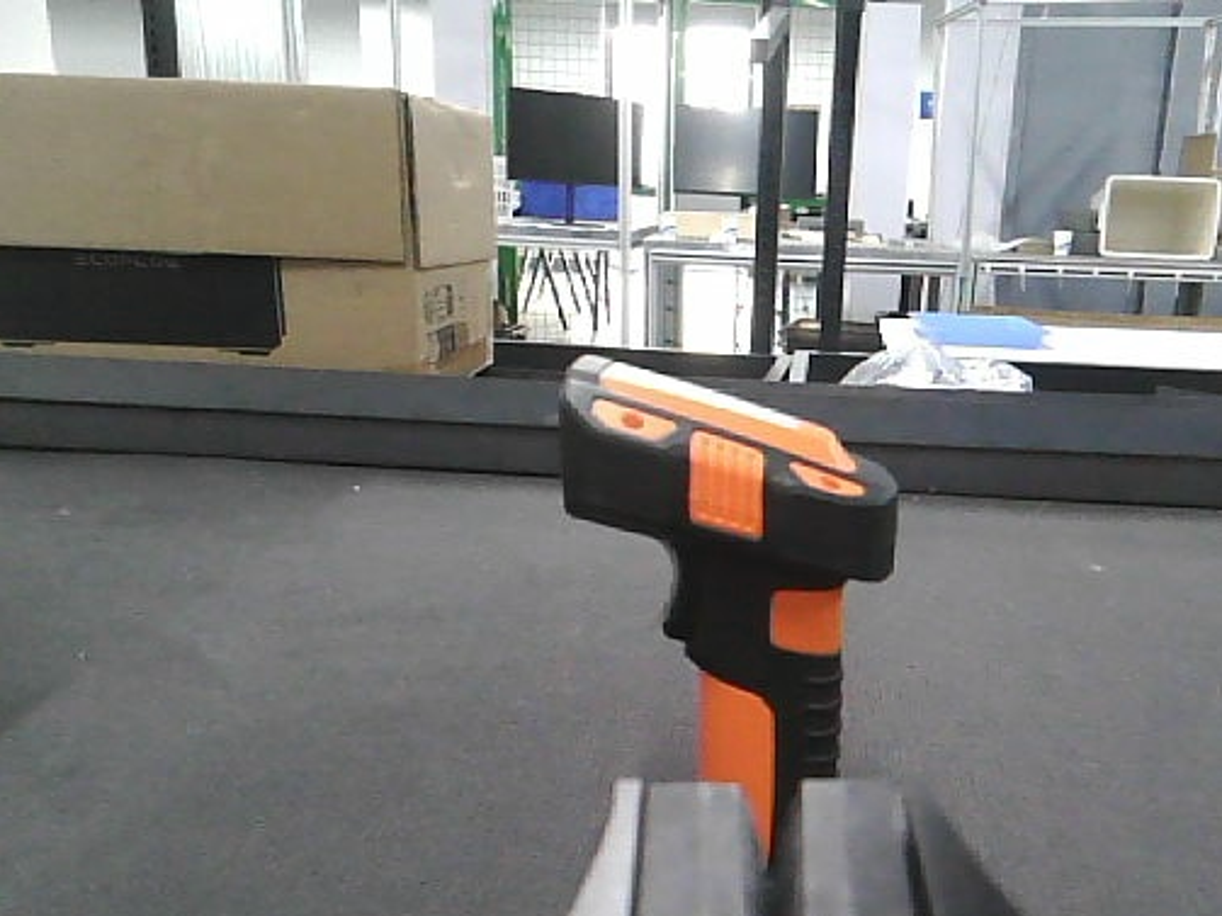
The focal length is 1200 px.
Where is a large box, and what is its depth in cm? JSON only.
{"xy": [190, 219], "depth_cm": 96.5}
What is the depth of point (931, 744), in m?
0.54
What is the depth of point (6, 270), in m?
0.98
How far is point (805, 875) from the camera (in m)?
0.10
